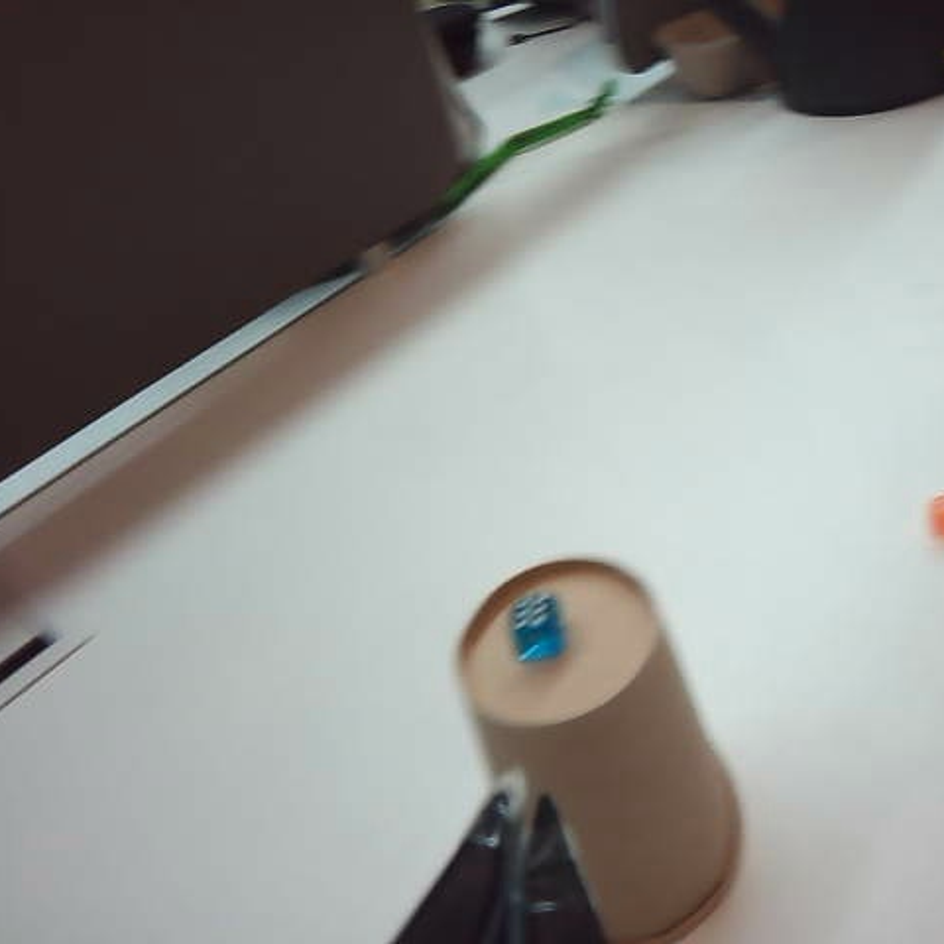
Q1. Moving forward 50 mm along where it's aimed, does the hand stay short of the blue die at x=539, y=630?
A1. yes

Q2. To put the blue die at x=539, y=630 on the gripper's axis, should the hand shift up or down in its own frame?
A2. down

